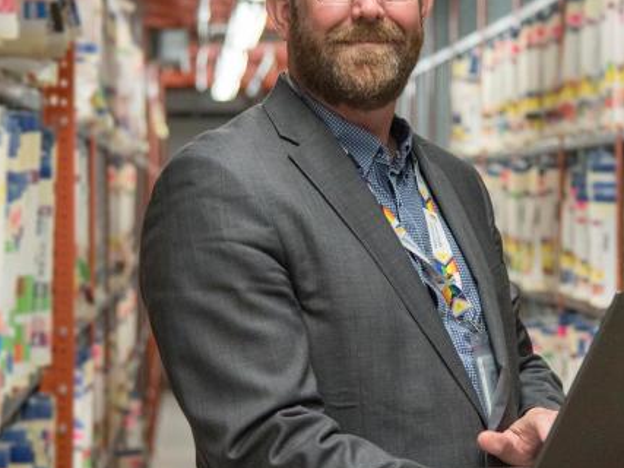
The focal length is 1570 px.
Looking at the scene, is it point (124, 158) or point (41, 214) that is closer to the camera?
point (41, 214)

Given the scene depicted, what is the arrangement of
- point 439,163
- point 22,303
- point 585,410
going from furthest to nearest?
point 22,303 → point 439,163 → point 585,410

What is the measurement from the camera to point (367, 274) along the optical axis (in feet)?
7.17

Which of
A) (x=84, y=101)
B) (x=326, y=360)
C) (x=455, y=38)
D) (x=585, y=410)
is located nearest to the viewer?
(x=585, y=410)

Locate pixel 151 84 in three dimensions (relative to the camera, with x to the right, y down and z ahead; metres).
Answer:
(-1.11, -1.04, 10.96)

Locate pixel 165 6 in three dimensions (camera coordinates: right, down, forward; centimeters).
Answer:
(-136, -212, 1472)

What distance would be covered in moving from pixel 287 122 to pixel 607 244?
3.25 m

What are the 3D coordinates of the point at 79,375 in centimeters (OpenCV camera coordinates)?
(-70, 43, 484)

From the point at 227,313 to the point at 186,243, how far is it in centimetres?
12

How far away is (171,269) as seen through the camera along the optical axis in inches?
85.3

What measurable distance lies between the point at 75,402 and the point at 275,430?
2.74m

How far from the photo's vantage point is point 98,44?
5.01 meters

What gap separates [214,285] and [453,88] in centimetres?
748

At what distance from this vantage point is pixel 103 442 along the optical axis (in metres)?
6.18

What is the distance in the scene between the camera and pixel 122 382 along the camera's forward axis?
728cm

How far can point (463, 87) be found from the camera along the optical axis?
8995mm

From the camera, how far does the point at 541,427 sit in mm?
2132

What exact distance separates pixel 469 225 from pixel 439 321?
0.97 ft

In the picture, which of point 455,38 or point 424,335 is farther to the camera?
point 455,38

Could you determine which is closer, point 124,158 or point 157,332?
point 157,332

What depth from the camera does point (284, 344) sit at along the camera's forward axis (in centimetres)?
210

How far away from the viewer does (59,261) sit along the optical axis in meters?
4.14

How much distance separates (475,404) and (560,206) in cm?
404
